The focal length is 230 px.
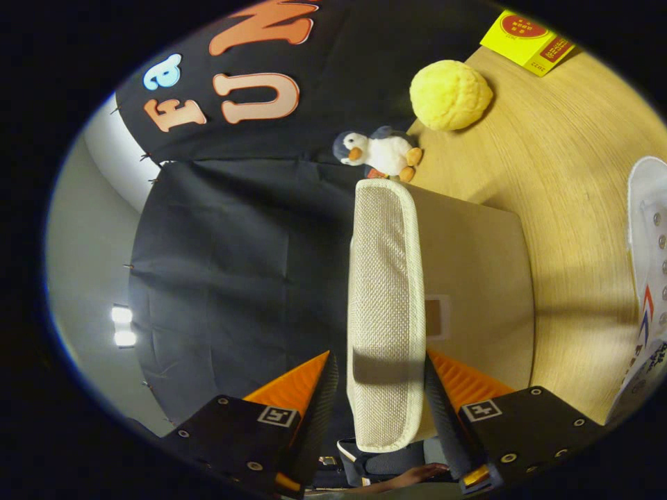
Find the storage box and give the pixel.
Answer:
[478,278]

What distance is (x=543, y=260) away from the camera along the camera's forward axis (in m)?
0.182

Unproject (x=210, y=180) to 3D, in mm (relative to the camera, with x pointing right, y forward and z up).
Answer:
(-616, 956, 384)

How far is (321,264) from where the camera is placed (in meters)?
0.987

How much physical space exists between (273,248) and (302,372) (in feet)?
2.972

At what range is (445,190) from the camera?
0.404 meters

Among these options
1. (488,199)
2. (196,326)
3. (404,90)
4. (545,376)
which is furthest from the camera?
(196,326)

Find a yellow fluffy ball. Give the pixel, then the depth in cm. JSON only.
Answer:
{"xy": [450, 95], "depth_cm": 24.0}

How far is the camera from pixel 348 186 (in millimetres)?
968

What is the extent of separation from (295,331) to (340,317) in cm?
21.3

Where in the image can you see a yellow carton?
[528,38]

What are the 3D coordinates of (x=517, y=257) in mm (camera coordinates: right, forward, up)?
(204, 196, -7)

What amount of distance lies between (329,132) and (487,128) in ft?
2.157

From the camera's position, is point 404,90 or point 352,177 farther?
point 352,177

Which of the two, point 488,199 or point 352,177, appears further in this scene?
point 352,177

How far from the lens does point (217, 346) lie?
0.878 m

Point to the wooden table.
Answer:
[575, 173]

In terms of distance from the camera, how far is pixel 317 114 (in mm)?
677

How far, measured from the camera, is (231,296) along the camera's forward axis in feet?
3.049

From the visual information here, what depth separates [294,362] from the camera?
90.2cm

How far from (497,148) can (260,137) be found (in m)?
0.873

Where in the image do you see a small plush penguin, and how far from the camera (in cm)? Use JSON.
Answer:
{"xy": [381, 153], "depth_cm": 50.1}
